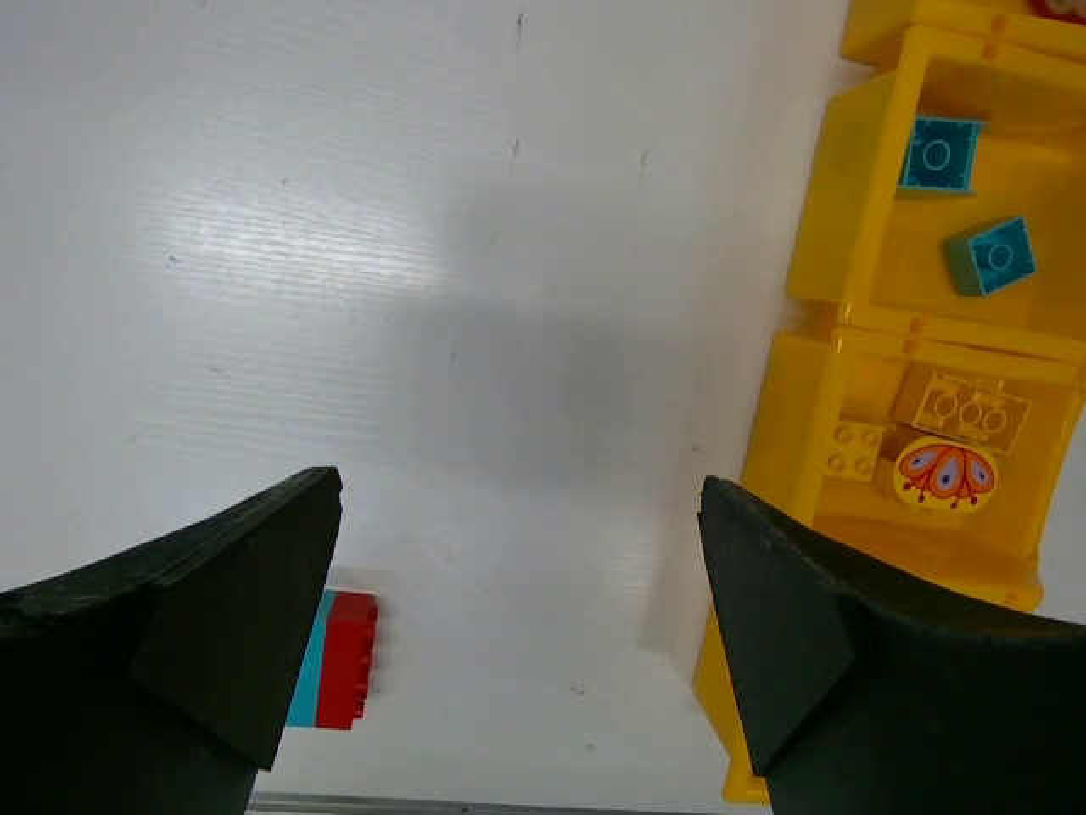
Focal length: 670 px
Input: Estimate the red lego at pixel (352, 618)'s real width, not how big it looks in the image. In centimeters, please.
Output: 2.5 centimeters
